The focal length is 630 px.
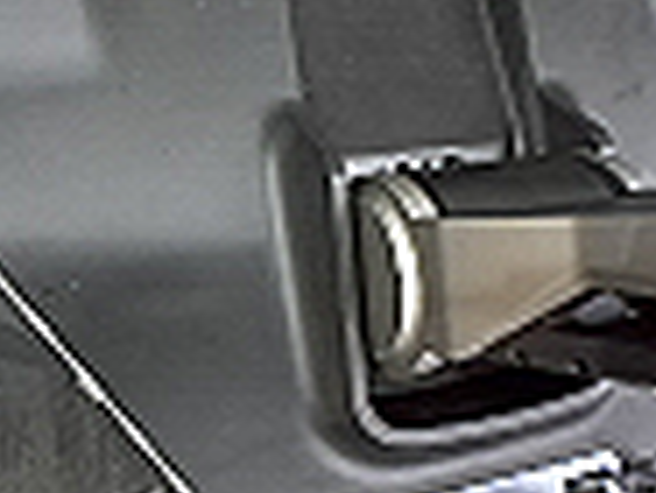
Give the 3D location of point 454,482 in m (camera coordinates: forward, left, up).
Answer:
(0.446, -0.085, -0.162)

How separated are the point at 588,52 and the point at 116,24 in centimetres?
36.3

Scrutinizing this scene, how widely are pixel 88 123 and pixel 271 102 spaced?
0.119 meters

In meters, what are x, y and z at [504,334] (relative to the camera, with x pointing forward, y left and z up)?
(0.356, -0.093, -0.048)

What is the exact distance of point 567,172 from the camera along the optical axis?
408mm

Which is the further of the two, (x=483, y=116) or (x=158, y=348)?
(x=483, y=116)

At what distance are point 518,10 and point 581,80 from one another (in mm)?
74

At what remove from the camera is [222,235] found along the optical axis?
39.5cm

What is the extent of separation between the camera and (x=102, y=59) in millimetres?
376

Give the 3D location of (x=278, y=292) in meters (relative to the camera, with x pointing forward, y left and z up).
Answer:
(0.405, 0.032, -0.030)

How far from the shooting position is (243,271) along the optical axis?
15.67 inches

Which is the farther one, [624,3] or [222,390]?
[624,3]

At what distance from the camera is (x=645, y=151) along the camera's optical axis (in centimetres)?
54.3

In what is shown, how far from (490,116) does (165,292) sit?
0.963 ft

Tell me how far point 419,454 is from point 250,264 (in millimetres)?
173

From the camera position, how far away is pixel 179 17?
1.307 feet

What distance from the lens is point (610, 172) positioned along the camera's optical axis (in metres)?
0.417

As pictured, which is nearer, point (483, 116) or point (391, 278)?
point (391, 278)

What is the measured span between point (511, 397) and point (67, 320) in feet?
1.003

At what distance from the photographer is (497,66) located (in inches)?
20.67

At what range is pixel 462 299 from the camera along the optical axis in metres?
0.361
